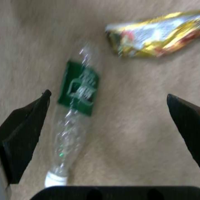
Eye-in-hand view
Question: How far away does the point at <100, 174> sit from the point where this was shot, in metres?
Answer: Estimated at 0.228 m.

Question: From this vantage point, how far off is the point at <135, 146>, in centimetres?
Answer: It's roughly 23.0 cm from the lens.

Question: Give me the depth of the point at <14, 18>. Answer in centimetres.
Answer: About 24.8 cm.

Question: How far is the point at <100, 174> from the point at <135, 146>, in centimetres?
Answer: I get 6.8 cm.

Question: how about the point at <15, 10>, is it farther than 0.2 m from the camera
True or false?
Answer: True

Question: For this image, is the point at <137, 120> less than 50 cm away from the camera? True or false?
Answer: True

